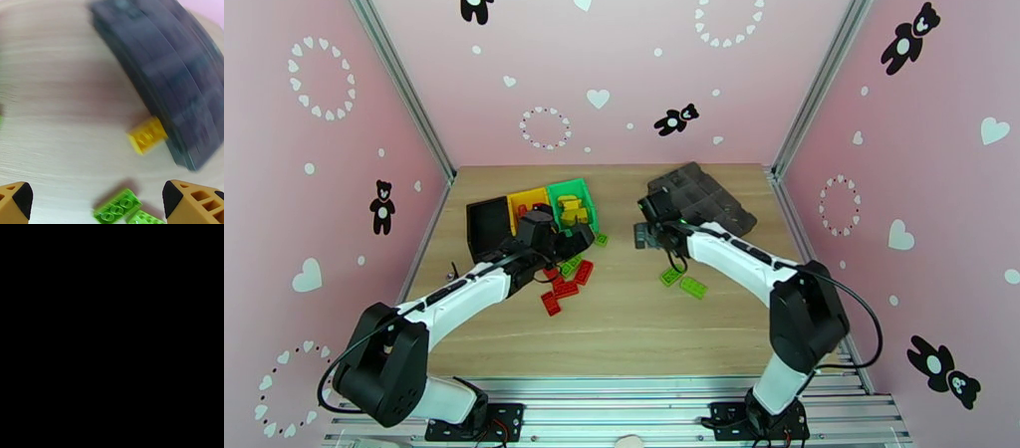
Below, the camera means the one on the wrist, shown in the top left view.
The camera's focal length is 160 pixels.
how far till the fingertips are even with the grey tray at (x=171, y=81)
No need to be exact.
Around 12 cm forward.
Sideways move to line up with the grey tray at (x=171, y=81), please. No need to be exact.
Just about 9 cm to the right.
